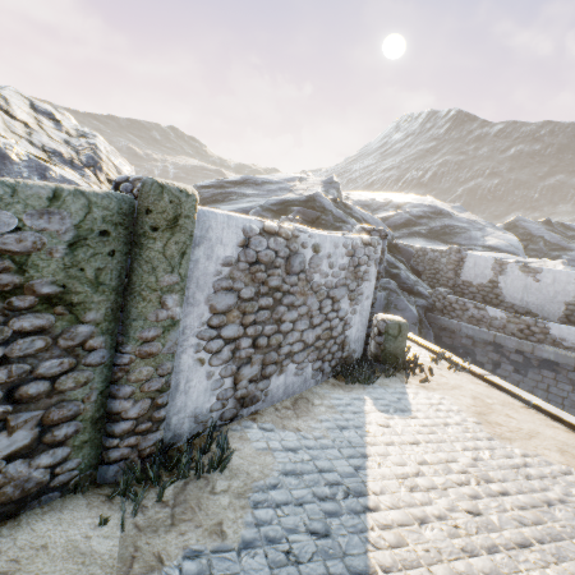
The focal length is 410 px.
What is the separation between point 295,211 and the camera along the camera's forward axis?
19.0 metres

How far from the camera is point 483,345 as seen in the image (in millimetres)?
16839

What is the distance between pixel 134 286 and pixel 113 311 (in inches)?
12.4

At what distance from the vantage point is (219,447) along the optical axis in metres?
5.54

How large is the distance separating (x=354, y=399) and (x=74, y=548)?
4987 millimetres

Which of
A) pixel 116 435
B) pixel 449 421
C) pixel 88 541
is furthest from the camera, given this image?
pixel 449 421

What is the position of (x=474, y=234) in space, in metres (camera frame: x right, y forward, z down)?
(14.07, 29.68, -4.02)

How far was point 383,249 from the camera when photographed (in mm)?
9224

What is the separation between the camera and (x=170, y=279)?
179 inches

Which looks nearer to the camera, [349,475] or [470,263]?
[349,475]

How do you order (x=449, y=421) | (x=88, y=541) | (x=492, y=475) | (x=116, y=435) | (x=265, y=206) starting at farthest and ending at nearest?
(x=265, y=206), (x=449, y=421), (x=492, y=475), (x=116, y=435), (x=88, y=541)

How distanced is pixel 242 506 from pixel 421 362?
289 inches

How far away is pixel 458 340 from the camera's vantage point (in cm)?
1759

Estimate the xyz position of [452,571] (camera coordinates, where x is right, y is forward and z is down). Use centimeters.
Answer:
(159, 409, 269)

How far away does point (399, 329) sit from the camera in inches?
376

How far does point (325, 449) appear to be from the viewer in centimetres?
590

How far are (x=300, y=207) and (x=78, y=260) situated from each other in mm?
15772

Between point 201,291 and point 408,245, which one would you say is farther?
point 408,245

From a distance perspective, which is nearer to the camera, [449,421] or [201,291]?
[201,291]

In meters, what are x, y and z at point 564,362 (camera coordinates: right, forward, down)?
(10.08, 14.64, 2.68)

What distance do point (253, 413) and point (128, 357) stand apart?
2.77 meters

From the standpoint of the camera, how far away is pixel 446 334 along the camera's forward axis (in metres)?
18.0

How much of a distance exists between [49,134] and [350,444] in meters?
11.3
